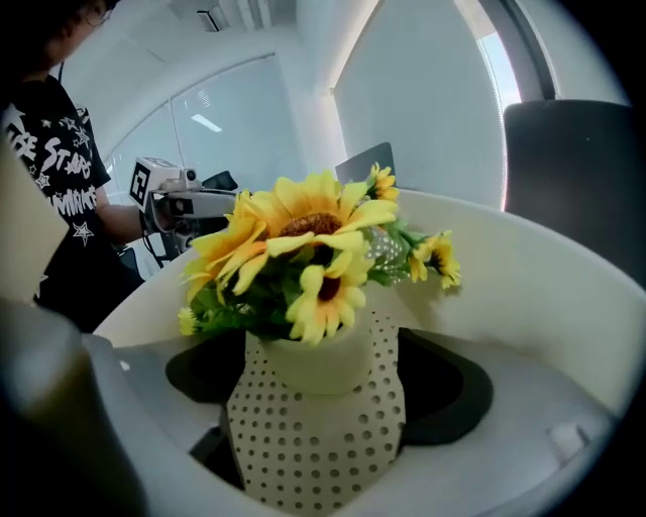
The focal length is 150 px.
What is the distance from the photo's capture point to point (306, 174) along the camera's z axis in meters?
1.315

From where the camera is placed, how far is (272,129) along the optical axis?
1.107m

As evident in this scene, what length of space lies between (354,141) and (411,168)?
65.6cm

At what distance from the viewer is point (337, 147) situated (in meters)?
1.203

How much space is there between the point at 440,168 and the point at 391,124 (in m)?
0.345

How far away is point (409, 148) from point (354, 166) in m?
0.278

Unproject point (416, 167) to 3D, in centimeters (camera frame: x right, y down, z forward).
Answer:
(38.2, -36.1, 51.1)

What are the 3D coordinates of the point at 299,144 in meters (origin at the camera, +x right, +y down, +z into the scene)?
(-0.206, -1.000, 1.189)

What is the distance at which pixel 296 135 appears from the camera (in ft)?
3.775

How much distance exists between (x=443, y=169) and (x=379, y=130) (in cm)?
46.0

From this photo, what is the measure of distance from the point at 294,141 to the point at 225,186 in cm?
71.3

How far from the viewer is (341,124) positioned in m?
1.070

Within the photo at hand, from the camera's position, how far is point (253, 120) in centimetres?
103.0

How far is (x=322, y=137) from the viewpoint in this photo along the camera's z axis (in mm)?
1162

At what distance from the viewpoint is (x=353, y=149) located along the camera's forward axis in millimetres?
1040

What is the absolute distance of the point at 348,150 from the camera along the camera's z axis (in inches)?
45.06

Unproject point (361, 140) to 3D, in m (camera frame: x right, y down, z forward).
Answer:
(0.265, -0.768, 0.861)
